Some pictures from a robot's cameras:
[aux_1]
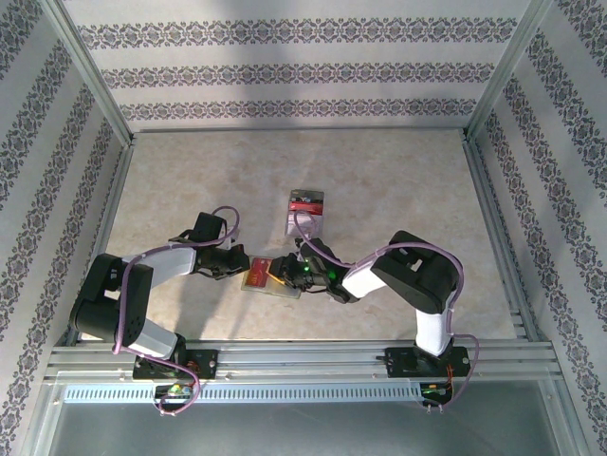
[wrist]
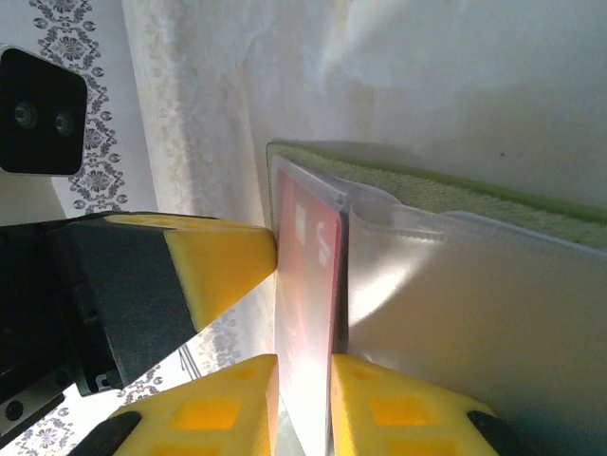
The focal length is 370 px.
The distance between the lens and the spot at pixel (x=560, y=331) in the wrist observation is 0.054 meters.
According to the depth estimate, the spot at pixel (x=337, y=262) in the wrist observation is 0.088 meters from the camera.
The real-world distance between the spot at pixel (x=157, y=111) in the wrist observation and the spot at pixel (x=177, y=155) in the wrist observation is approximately 0.083 meters.
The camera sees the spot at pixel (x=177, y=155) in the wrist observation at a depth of 0.319 meters.
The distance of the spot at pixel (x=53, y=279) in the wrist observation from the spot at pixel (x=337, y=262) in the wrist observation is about 0.105 meters.
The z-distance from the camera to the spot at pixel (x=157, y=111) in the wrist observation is 0.369 meters.
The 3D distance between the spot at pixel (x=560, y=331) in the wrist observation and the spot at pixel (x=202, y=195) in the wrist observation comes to 0.235 meters.
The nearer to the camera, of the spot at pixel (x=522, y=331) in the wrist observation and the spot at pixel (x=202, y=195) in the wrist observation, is the spot at pixel (x=522, y=331) in the wrist observation.
